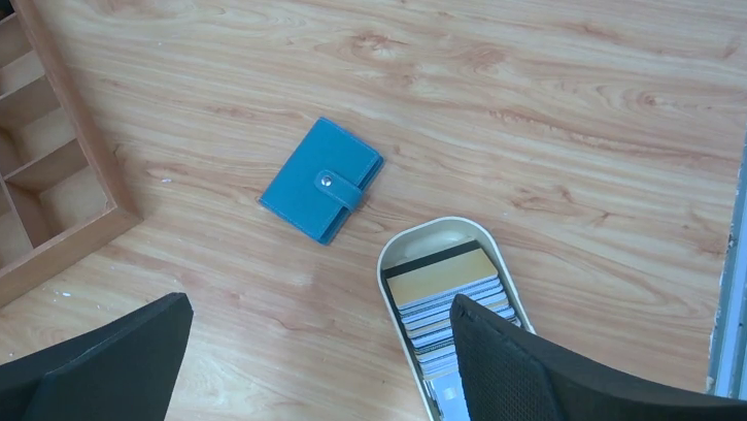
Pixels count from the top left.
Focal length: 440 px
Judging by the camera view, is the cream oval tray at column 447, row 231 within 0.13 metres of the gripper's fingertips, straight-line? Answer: No.
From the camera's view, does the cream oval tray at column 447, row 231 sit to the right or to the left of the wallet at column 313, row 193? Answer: Right.
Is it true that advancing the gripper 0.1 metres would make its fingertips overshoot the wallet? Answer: No.
